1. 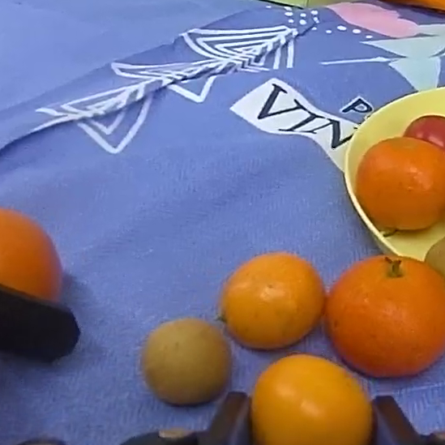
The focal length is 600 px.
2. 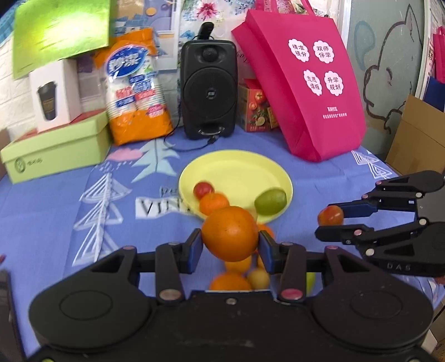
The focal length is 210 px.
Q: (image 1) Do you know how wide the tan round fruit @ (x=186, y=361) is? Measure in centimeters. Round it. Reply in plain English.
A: That'd be about 3 cm.
